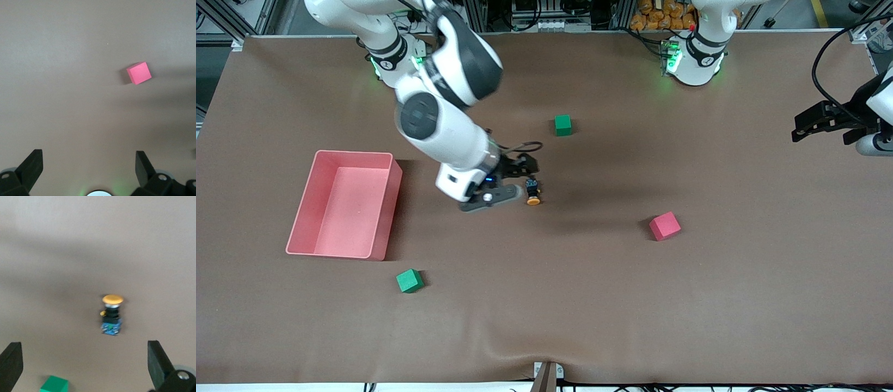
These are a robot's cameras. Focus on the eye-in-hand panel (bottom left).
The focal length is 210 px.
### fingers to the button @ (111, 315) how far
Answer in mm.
272 millimeters

